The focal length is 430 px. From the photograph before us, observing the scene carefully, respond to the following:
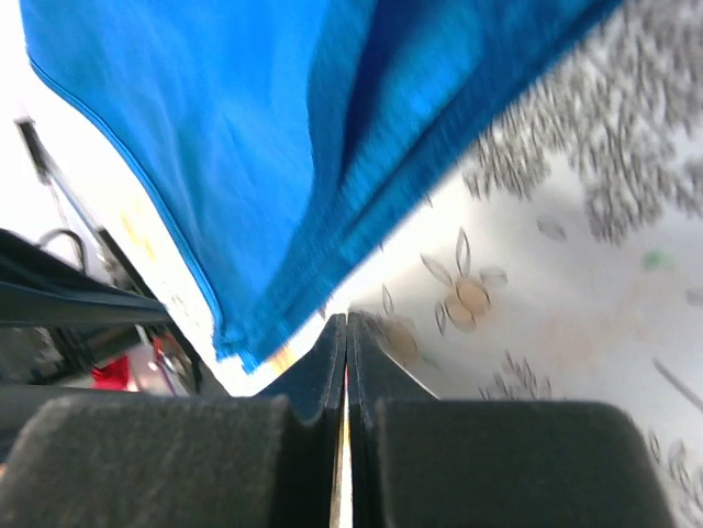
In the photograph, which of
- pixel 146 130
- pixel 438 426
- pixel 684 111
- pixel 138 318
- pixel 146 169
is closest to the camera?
pixel 438 426

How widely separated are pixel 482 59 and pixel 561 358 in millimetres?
65

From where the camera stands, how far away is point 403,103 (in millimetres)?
95

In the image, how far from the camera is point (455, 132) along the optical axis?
9.2 centimetres

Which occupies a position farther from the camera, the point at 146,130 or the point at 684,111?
the point at 146,130

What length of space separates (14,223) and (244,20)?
64.6cm

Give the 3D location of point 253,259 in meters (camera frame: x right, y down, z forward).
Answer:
(-0.042, -0.004, 0.185)

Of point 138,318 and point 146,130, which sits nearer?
point 138,318

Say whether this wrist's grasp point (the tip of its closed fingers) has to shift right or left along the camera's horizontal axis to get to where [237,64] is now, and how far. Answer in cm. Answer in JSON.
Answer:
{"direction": "left", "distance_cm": 3.4}

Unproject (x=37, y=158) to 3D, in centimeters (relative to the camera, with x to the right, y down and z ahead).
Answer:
(-41.9, -14.6, 56.9)

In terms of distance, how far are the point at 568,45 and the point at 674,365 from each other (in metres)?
0.060

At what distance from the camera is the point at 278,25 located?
0.366 feet

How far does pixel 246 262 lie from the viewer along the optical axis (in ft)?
0.625

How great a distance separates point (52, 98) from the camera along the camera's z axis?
0.373 meters

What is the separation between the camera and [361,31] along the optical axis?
91 mm

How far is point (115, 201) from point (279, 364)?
0.224 m

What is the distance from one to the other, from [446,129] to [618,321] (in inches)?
2.05

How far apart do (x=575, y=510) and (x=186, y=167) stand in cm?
20.2

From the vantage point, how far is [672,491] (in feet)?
0.293

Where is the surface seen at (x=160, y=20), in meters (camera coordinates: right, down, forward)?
(-0.071, -0.093, 0.159)

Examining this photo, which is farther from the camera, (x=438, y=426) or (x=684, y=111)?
(x=684, y=111)

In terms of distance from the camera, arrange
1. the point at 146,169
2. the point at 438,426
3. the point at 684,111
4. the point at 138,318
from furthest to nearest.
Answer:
the point at 146,169 > the point at 138,318 > the point at 684,111 > the point at 438,426

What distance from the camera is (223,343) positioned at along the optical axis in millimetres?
229

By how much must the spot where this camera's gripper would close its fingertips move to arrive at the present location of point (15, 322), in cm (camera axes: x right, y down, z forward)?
(-11.8, 0.0, 0.3)

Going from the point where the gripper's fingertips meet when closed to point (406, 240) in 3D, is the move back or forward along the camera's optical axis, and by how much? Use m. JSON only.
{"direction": "back", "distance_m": 0.032}

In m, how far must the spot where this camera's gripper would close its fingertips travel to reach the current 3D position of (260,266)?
0.053

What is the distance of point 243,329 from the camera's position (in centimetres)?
21.3
